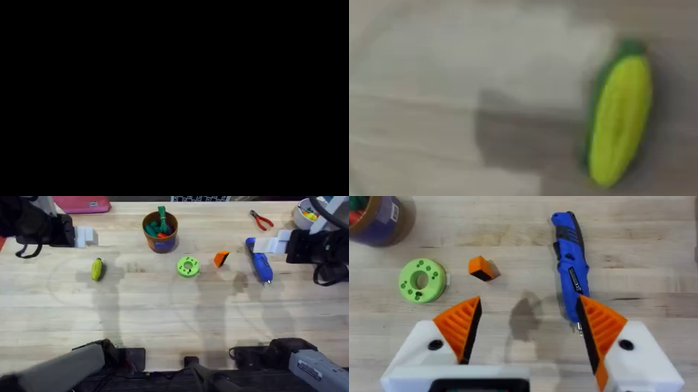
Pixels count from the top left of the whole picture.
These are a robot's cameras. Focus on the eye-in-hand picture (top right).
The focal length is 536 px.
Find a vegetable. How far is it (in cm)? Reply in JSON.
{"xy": [619, 114], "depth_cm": 32.2}
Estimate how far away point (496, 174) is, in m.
0.379
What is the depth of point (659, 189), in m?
0.359
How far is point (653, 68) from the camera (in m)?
0.355
